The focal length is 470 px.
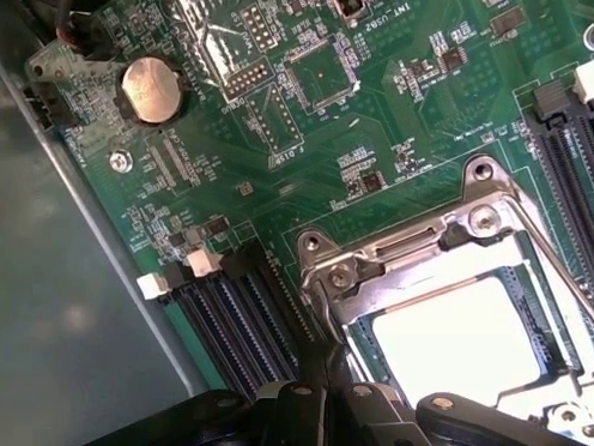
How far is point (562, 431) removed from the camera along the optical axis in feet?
0.509

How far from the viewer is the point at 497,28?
126 millimetres

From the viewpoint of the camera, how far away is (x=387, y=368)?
0.156 metres

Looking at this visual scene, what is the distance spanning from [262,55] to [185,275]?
71 mm

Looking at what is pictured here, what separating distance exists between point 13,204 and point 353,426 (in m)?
0.112

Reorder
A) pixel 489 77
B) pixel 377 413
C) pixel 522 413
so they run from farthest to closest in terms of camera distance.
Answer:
1. pixel 522 413
2. pixel 489 77
3. pixel 377 413

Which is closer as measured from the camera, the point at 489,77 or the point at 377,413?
the point at 377,413

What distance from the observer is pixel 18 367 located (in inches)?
4.56

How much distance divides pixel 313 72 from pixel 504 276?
0.270 feet

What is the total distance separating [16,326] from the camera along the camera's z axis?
11.9cm

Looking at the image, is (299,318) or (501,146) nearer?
(501,146)

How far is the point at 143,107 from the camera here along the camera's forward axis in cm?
14.5

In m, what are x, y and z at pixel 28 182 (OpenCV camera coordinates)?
(-0.083, -0.012, 0.142)

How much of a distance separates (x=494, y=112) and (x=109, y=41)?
0.117 meters

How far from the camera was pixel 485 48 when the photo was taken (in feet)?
0.420

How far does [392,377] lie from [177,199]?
3.65 inches

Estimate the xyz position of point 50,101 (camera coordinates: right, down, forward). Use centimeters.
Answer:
(-8.0, -4.0, 14.9)

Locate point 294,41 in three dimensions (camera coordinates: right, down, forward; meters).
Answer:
(-0.001, -0.053, 0.136)

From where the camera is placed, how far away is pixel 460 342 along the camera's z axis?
14.7cm

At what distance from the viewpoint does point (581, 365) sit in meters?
0.148

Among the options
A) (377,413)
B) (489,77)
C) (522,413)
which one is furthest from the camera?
(522,413)

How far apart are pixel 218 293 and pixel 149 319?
29 millimetres
